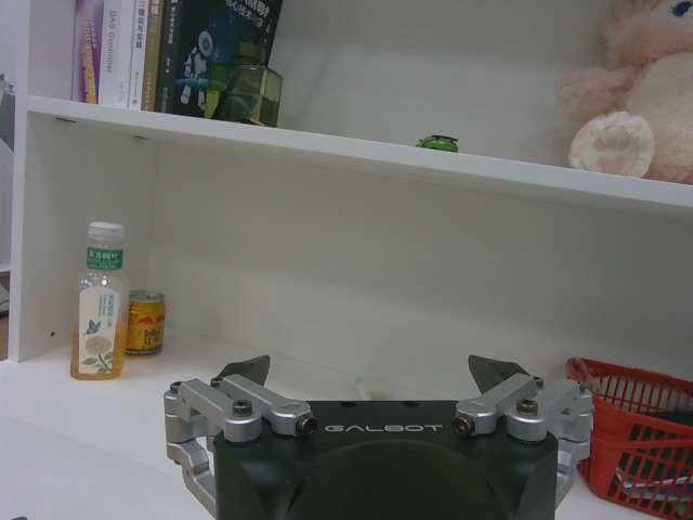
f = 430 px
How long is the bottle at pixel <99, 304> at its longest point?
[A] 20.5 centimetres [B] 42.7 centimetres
[A] 20.5 centimetres
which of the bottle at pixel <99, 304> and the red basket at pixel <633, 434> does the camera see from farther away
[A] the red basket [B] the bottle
[B] the bottle
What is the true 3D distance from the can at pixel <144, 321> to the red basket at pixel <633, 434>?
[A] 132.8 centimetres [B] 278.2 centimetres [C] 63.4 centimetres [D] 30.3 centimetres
[C] 63.4 centimetres
